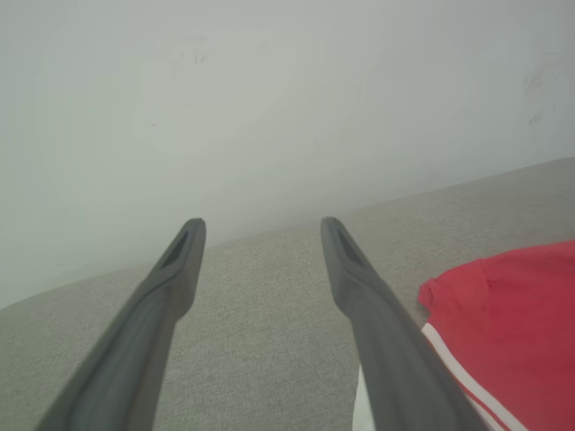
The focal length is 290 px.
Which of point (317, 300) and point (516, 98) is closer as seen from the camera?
point (317, 300)

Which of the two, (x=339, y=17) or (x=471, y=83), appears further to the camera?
(x=471, y=83)

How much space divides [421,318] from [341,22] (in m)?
0.491

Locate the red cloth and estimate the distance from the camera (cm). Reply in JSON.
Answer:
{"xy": [551, 317], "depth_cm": 22.5}

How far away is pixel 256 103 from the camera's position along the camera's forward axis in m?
0.518

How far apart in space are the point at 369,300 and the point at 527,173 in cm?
57.1

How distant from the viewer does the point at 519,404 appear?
0.600ft

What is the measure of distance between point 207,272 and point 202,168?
0.820ft

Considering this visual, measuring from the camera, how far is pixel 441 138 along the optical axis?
25.53 inches

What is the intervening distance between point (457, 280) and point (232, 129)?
423mm

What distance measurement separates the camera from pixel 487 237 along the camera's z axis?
0.337m

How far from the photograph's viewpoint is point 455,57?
0.577m

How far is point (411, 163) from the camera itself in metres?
0.655

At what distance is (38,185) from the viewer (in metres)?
0.482

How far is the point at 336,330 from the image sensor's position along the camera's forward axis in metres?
0.252

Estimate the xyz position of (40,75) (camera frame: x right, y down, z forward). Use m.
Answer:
(-0.386, -0.220, 0.417)

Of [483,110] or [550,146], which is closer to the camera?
[483,110]

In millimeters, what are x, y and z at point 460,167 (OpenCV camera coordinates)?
(406, -114, 694)
